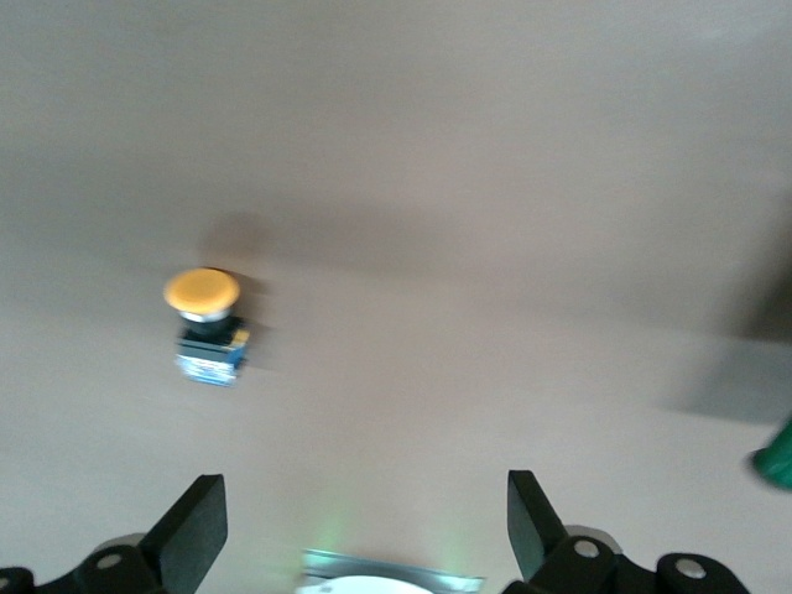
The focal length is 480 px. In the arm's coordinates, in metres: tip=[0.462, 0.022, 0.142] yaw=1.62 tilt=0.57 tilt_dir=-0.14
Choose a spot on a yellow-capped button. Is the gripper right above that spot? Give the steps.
Yellow-capped button: pixel (202, 291)
Spot straight below the gripper: (410, 255)
Offset right in the image ≈ -0.125 m
Offset up in the image ≈ -0.018 m
Image right, in the arm's axes = (cos(yaw), sin(yaw)) = (cos(1.62), sin(1.62)) = (-0.049, 0.999)
Image up, in the arm's axes = (-sin(yaw), cos(yaw)) = (-0.999, -0.049)
Move = offset right × image right + offset up × image up = -0.125 × (-0.049, 0.999) + (-0.018) × (-0.999, -0.049) = (0.024, -0.124) m
New position = tip + move = (0.462, 0.022) + (0.024, -0.124) = (0.486, -0.102) m
Distance to move = √(0.024² + (-0.124)²) = 0.126 m
Lined up (within 0.02 m)? 0.126 ≥ 0.02, so no
